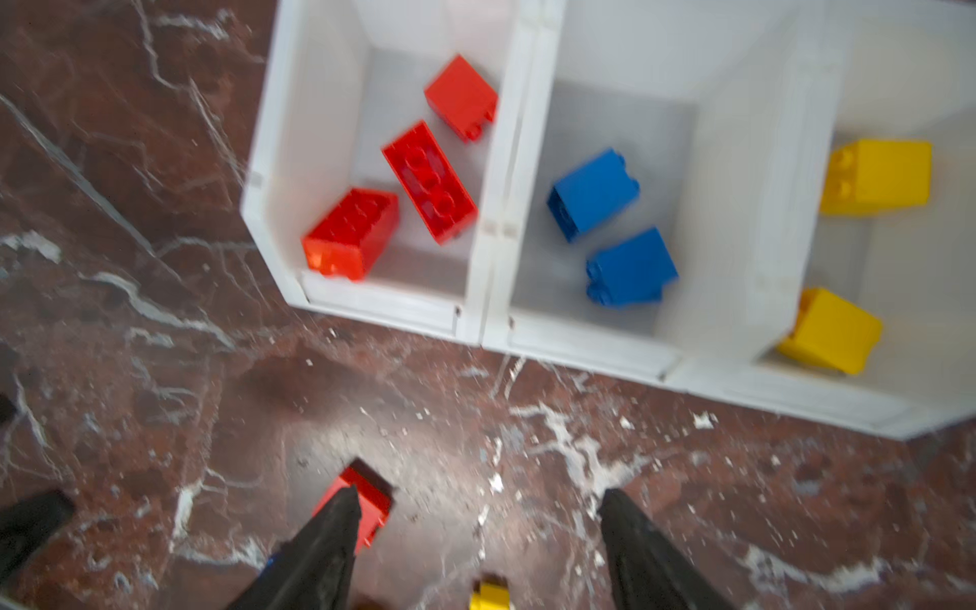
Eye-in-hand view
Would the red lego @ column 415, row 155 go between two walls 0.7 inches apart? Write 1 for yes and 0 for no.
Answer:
0
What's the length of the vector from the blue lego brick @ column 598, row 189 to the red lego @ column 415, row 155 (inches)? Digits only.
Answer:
4.4
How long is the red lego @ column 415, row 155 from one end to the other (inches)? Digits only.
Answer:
2.7
